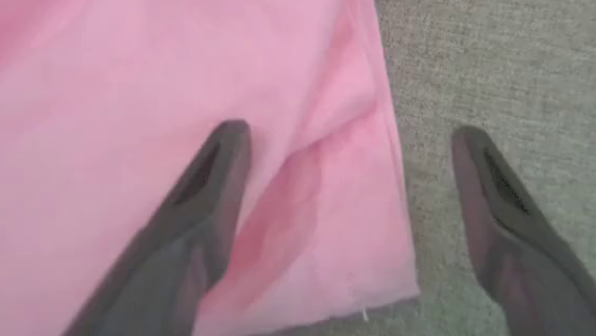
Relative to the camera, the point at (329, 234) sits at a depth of 123 millimeters.
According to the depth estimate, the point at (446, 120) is 129 millimeters from the camera.
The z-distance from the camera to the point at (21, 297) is 125 millimeters.
